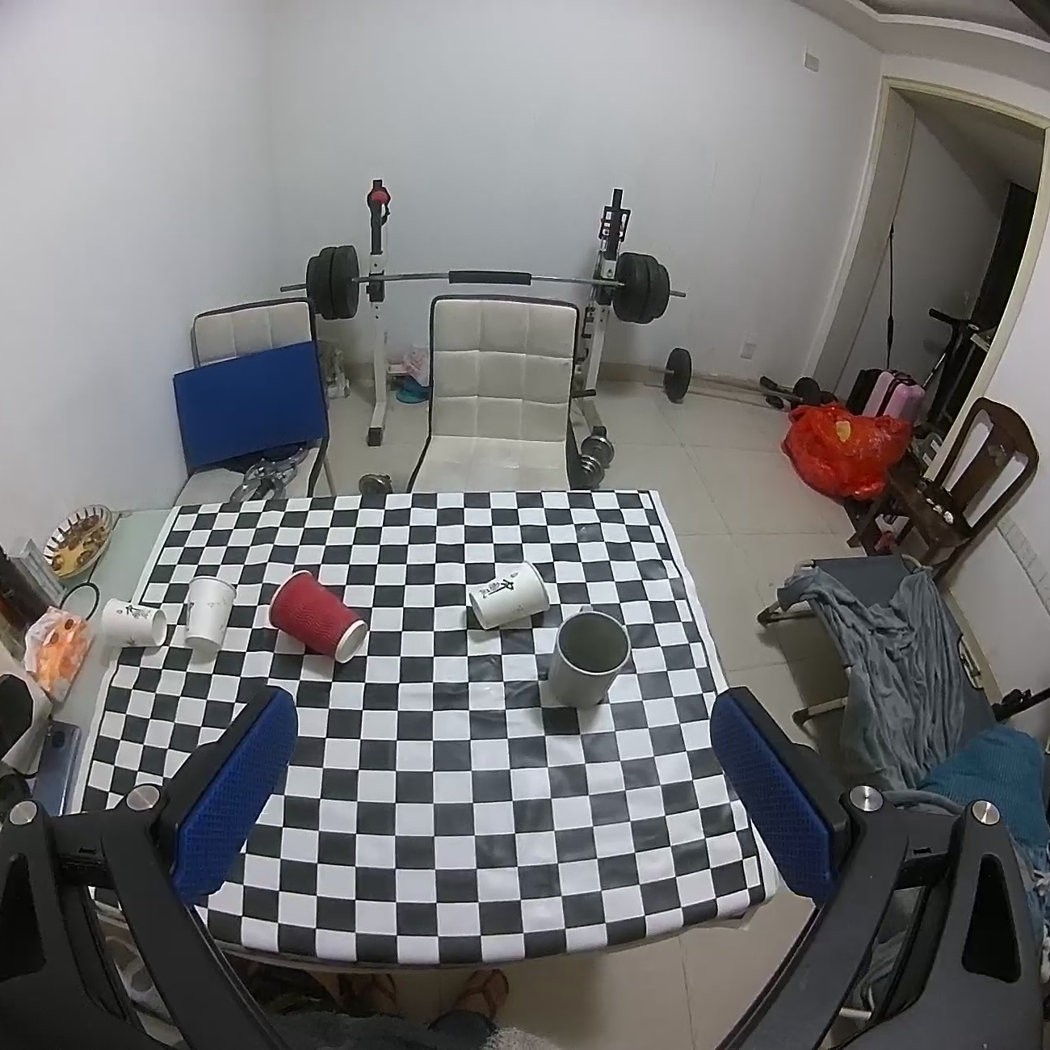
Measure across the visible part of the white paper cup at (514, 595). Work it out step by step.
Physical size ≈ 10.0 cm
Edges: (473, 613), (543, 583)
Size in the image = √((543 − 473)² + (613 − 583)²) = 76 px
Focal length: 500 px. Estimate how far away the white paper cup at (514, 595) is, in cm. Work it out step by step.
Depth = focal length × physical size ÷ size in the image = 500 × 10.0 ÷ 76 = 65.8 cm
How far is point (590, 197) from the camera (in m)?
1.899
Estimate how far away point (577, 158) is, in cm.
174.8
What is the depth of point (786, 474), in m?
2.238
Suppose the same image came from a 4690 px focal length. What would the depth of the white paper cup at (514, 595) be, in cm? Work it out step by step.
Depth = focal length × physical size ÷ size in the image = 4690 × 10.0 ÷ 76 = 617.1 cm
